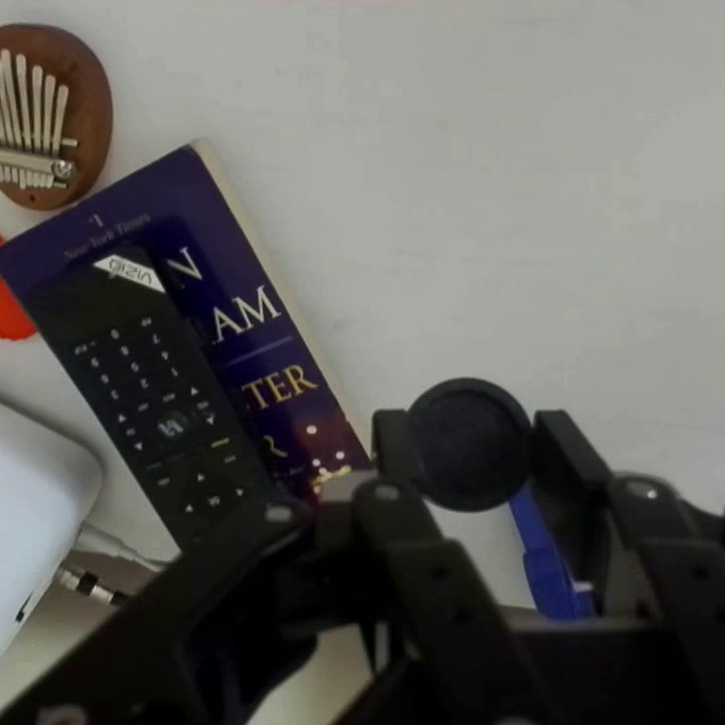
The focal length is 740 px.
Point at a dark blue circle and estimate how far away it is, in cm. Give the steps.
Location: (469, 445)
Edges: (467, 378), (467, 512)
Size in pixels = 512 - 378 = 134 px
Real size: about 3.1 cm
Distance from the camera = focal length * real size / size in pixels = 740 * 3.1 / 134 = 17.1 cm
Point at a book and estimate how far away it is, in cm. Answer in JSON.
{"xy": [258, 312], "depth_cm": 30.1}
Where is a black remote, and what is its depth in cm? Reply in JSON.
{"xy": [167, 403], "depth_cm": 29.3}
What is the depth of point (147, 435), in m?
0.30
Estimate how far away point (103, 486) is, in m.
0.37
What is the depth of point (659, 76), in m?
0.27
